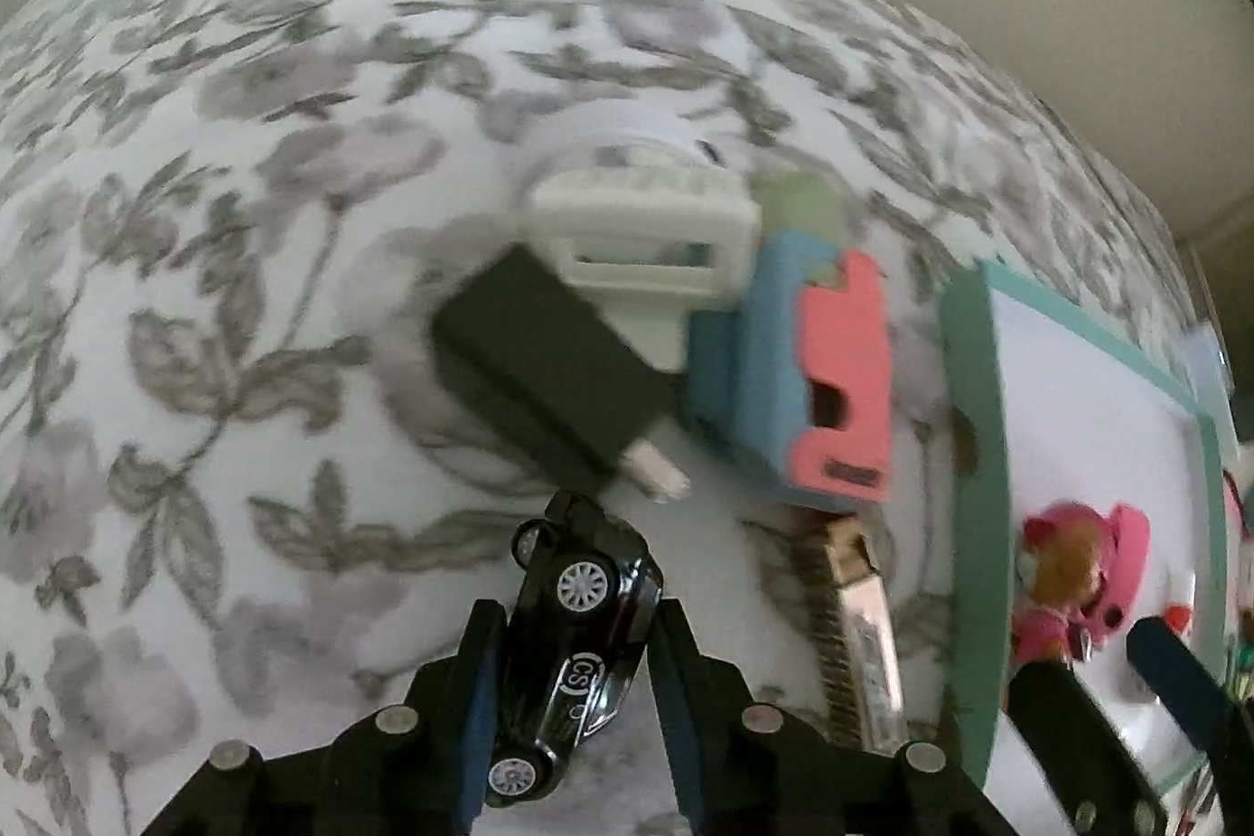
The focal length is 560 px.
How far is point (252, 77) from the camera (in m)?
0.155
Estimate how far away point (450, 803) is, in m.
0.065
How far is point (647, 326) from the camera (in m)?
0.126
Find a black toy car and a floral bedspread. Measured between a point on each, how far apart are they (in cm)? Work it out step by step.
Black toy car: at (591, 589), depth: about 9.8 cm
Floral bedspread: at (169, 487), depth: about 12.5 cm
Gap in the image plane: about 11.7 cm
Depth gap = 12.5 - 9.8 = 2.7 cm
Total distance = sqrt(gap in the image plane^2 + depth gap^2) = sqrt(11.7^2 + 2.7^2) = 12.0 cm
